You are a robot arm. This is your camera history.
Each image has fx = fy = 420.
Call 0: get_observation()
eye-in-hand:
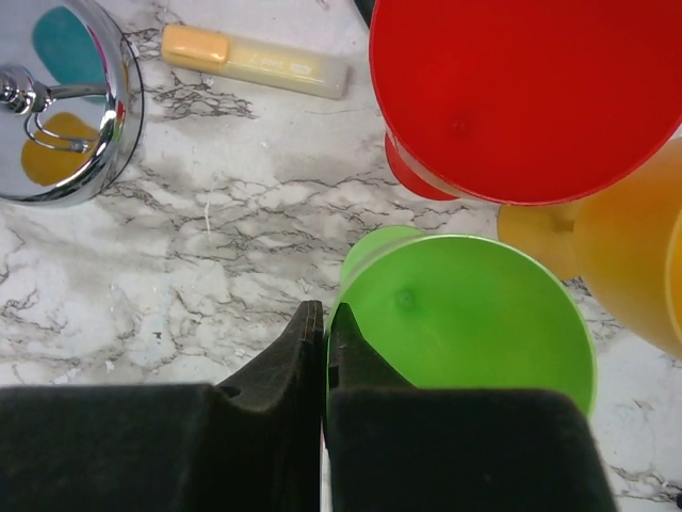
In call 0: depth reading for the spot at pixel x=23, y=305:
12.1 inches
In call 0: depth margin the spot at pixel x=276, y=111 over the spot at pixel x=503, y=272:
4.8 inches
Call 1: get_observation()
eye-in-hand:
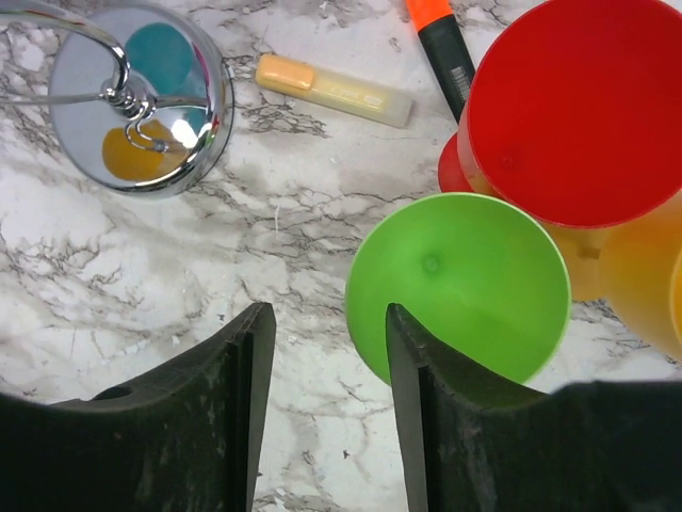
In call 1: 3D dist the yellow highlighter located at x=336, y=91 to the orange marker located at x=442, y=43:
3.2 inches
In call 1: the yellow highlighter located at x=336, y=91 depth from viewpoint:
12.0 inches
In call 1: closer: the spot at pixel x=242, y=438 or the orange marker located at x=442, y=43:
the spot at pixel x=242, y=438
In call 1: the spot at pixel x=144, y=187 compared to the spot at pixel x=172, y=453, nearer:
the spot at pixel x=172, y=453
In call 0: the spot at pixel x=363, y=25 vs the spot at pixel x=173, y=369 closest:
the spot at pixel x=363, y=25
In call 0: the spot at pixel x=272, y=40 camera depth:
10.5 inches
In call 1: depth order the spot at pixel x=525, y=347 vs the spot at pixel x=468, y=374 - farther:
the spot at pixel x=525, y=347
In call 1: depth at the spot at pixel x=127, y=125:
12.4 inches
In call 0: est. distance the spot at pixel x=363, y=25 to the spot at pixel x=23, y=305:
12.3 inches
